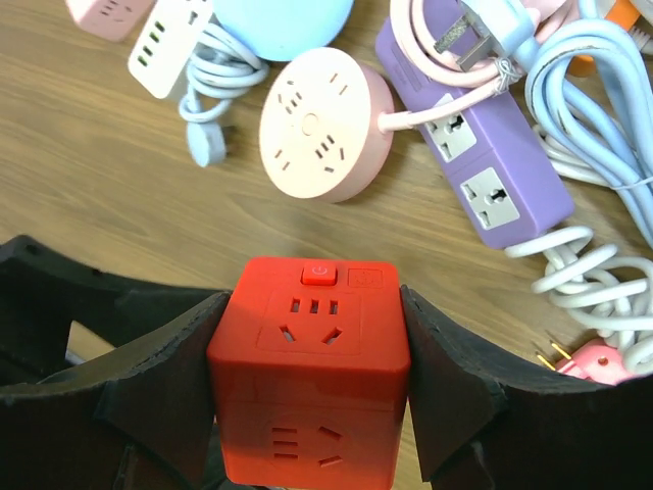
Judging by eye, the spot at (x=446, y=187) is 28.7 centimetres from the camera.
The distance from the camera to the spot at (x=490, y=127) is 22.3 centimetres.
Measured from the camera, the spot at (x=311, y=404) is 11.7 centimetres away.
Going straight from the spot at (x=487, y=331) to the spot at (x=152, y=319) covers 22.5 centimetres.
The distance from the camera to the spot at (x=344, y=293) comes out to 13.8 centimetres.
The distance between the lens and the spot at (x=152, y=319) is 22.6 centimetres.
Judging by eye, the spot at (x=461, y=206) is 28.5 centimetres from the camera.
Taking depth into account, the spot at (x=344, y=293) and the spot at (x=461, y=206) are 17.8 centimetres apart.
